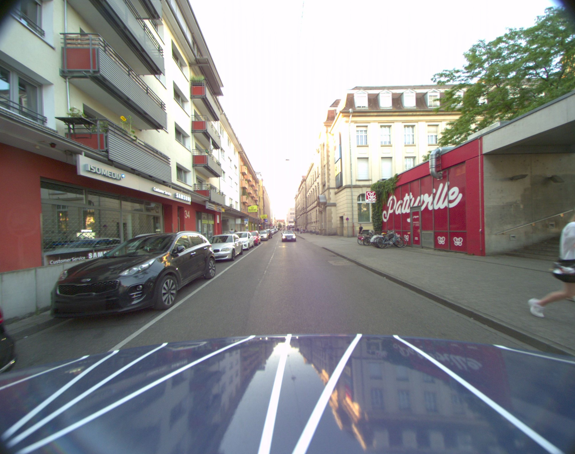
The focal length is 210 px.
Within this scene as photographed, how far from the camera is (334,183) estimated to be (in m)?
34.5

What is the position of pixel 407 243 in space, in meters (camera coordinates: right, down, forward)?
(7.83, 1.09, 13.43)

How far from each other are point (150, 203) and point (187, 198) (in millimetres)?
2081

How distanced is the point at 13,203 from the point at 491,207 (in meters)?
15.9

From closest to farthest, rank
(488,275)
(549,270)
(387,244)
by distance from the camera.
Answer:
(549,270)
(488,275)
(387,244)

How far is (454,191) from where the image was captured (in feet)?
32.5

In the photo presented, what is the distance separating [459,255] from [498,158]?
4.34 meters

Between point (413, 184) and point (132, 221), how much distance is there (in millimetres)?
38071

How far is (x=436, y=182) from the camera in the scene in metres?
11.1

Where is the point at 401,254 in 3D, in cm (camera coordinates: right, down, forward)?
(607, 148, 1092)

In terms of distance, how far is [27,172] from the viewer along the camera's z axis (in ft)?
19.6

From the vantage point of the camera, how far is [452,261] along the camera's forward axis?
8.35 m

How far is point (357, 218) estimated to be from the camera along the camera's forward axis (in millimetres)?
28857

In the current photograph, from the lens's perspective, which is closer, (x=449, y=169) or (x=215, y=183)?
(x=449, y=169)

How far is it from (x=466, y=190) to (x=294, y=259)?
8.65 meters

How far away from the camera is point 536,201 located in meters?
8.39

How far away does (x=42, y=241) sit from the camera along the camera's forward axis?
642cm

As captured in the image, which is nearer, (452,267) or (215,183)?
(452,267)

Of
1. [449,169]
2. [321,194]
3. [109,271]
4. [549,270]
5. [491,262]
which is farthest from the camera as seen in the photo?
[321,194]

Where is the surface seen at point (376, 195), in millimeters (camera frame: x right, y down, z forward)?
(7509, -2620, 17489)

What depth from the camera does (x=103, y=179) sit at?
7.03 meters

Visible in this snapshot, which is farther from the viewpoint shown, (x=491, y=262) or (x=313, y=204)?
(x=313, y=204)

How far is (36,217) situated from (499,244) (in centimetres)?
1617
